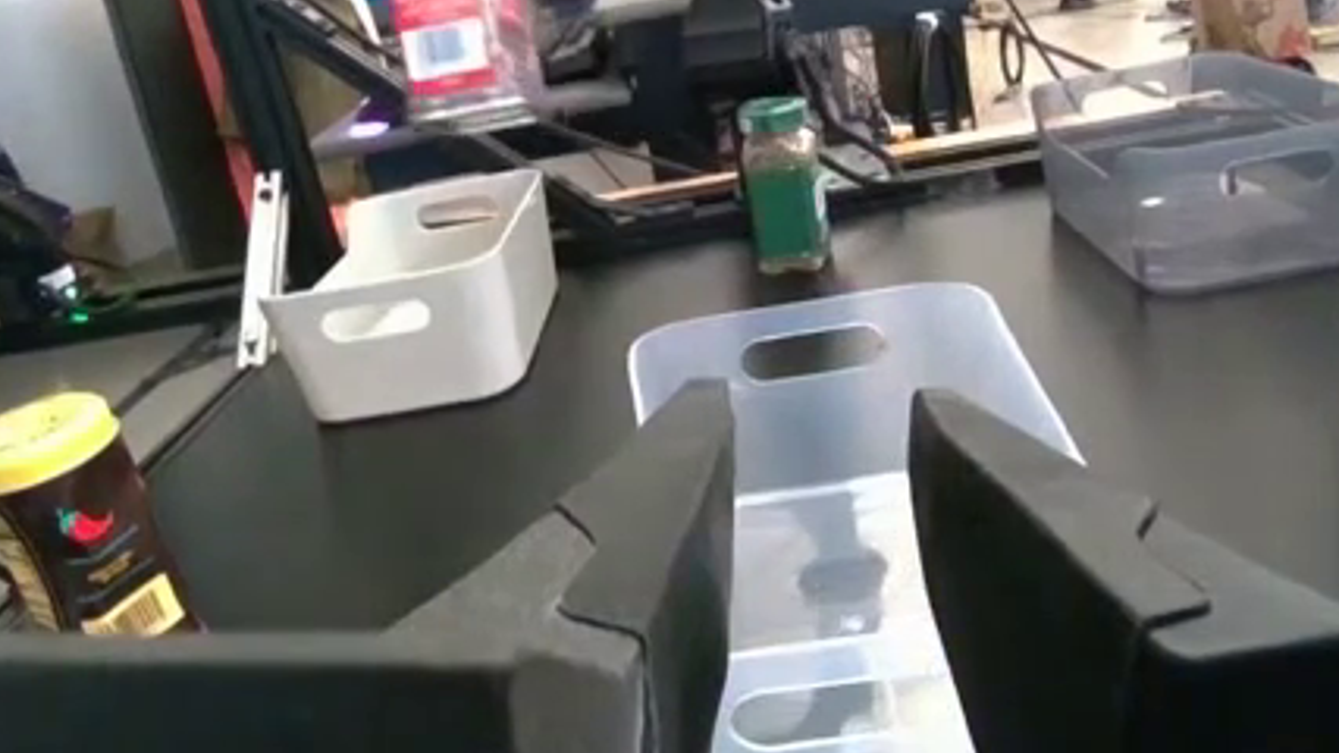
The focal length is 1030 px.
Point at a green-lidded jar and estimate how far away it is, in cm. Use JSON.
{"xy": [782, 145], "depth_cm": 65.0}
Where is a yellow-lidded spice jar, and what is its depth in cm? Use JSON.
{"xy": [42, 462], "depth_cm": 34.2}
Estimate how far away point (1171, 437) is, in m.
0.42
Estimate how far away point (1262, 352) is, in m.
0.46
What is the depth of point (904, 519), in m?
0.39
